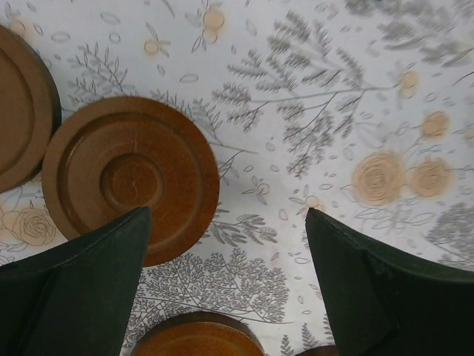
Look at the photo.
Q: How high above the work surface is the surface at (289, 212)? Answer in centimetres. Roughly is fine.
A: 0 cm.
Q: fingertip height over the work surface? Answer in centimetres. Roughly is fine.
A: 5 cm.
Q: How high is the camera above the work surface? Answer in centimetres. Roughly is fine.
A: 20 cm.
